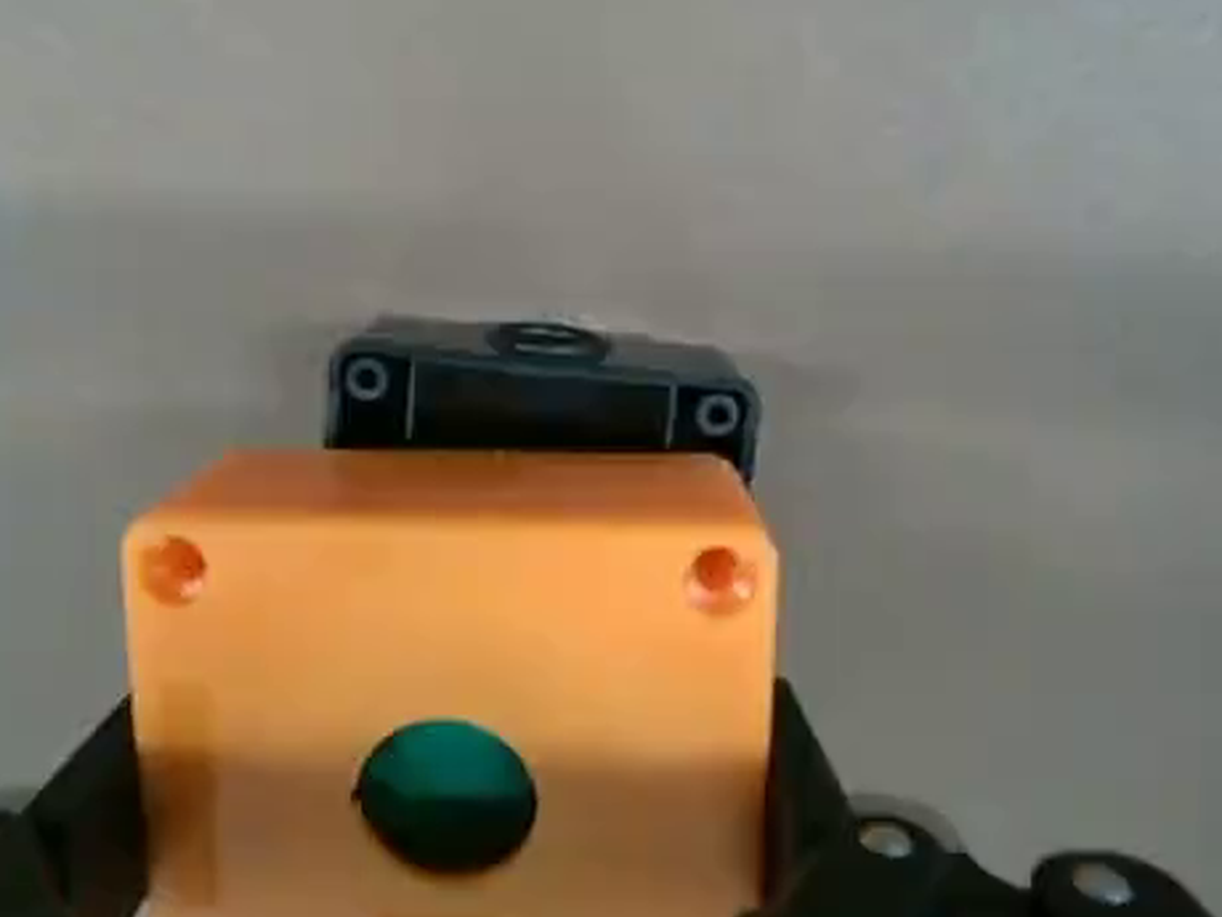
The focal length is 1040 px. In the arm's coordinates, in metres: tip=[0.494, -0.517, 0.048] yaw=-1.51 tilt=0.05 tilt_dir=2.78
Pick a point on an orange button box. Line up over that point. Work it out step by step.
Orange button box: pixel (452, 740)
Spot straight below the gripper: (470, 702)
Error right in the image ~ 0.001 m
Error up in the image ~ 0.013 m, after correcting for the viewing angle (in raw pixels, the point is below the landing spot)
Image right, in the arm's axes = (cos(yaw), sin(yaw)) = (cos(-1.51), sin(-1.51)) = (0.061, -0.998)
Image up, in the arm's axes = (-sin(yaw), cos(yaw)) = (0.998, 0.061)
Move = error right * image right + error up * image up = 0.001 * (0.061, -0.998) + 0.013 * (0.998, 0.061) = (0.013, 0.000) m
New position = tip + move = (0.494, -0.517) + (0.013, 0.000) = (0.507, -0.517) m
Length of the move = sqrt(0.013**2 + 0.000**2) = 0.013 m
Lined up already (within 0.02 m)? 0.013 < 0.02, so yes
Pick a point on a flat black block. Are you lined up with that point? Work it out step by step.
Flat black block: pixel (537, 392)
Spot straight below the gripper: (470, 702)
Error right in the image ~ 0.010 m
Error up in the image ~ 0.044 m
Image right, in the arm's axes = (cos(yaw), sin(yaw)) = (cos(-1.51), sin(-1.51)) = (0.061, -0.998)
Image up, in the arm's axes = (-sin(yaw), cos(yaw)) = (0.998, 0.061)
Move = error right * image right + error up * image up = 0.010 * (0.061, -0.998) + 0.044 * (0.998, 0.061) = (0.045, -0.007) m
New position = tip + move = (0.494, -0.517) + (0.045, -0.007) = (0.539, -0.524) m
Length of the move = sqrt(0.045**2 + (-0.007)**2) = 0.046 m
Lined up (within 0.02 m)? 0.046 >= 0.02, so no
